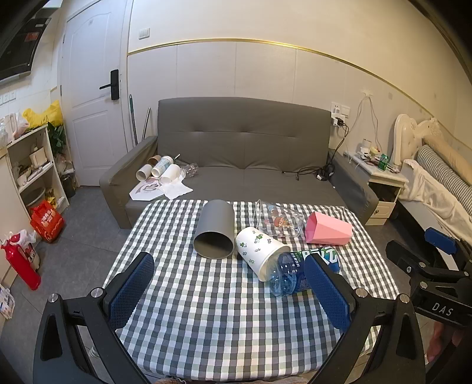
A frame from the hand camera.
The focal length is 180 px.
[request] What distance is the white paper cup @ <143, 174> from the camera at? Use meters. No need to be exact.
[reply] 0.97 meters.
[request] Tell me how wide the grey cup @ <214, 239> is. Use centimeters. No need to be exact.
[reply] 7 centimeters.
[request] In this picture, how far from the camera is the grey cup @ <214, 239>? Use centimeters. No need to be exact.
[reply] 36 centimeters.
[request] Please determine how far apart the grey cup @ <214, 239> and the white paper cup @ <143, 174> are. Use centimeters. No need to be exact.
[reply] 81 centimeters.
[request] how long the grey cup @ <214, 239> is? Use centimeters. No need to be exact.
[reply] 11 centimeters.
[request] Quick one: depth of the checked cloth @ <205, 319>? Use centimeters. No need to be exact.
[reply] 22 centimeters.
